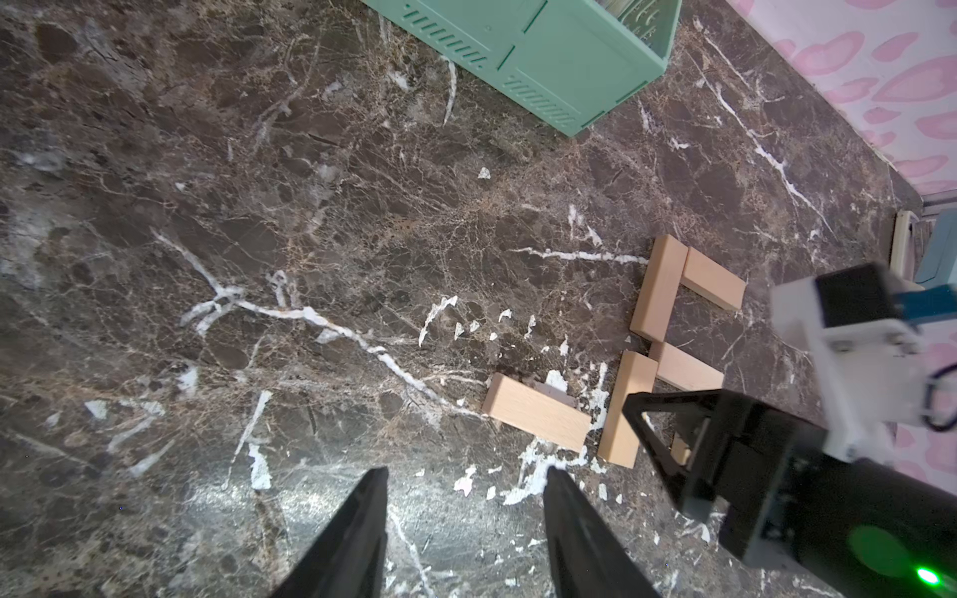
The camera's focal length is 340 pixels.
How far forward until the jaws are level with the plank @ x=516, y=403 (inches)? 4.9
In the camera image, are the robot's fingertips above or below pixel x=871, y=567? above
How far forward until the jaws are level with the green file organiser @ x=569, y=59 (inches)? 7.6
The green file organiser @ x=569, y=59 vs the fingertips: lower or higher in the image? higher
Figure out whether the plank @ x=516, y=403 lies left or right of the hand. right
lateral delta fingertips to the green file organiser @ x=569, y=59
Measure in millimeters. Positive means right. 65
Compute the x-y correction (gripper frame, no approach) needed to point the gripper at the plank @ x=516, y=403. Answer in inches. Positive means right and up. [1.4, -3.4]
